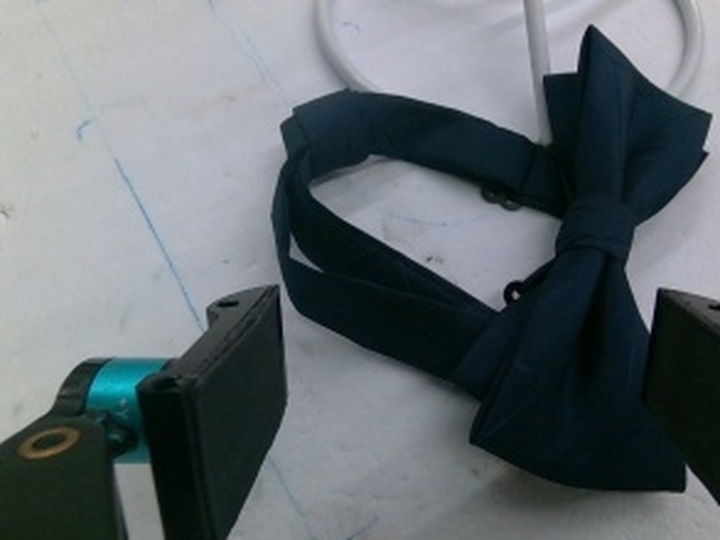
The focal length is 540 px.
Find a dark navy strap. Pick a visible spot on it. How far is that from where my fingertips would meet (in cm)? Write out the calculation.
Where the fingertips would meet: pixel (458, 330), depth ~ 11.4 cm
Dark navy strap: pixel (544, 357), depth ~ 11.5 cm
Ahead = object depth - fingertip depth = 11.5 - 11.4 = 0.1 cm
Right of the fingertips ~ 1.9 cm
Down from the fingertips ~ 0.6 cm
Distance = sqrt(ahead**2 + right**2 + down**2) = sqrt(0.1**2 + 1.9**2 + 0.6**2) = 2.0 cm
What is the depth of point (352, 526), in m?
0.12
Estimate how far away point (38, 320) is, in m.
0.14
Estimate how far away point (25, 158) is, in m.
0.16
